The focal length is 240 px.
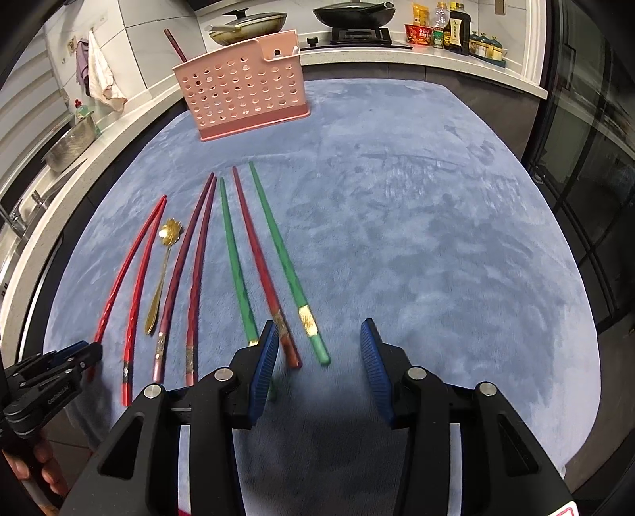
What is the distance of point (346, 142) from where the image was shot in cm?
26.9

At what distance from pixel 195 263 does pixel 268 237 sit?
68 mm

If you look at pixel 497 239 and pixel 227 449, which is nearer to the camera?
pixel 227 449

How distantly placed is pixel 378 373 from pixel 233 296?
12.6cm

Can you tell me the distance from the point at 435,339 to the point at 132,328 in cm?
24.1

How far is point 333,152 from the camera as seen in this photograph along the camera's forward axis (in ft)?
0.852

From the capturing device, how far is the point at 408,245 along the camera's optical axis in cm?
17.9

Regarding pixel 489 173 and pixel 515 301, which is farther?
pixel 489 173

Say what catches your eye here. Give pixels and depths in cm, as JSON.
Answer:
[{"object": "pink perforated utensil basket", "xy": [242, 95], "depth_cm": 28.0}]

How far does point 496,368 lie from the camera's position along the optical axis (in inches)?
4.70

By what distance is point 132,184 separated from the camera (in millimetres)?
316

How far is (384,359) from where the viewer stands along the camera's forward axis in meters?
0.089

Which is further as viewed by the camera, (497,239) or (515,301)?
(497,239)

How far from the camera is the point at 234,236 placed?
208 millimetres

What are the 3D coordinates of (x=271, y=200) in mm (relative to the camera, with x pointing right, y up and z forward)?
(-46, 64, 227)

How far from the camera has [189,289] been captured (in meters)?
0.184

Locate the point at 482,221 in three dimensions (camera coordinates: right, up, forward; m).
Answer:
(0.146, 0.041, 0.183)

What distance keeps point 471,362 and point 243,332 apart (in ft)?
0.504
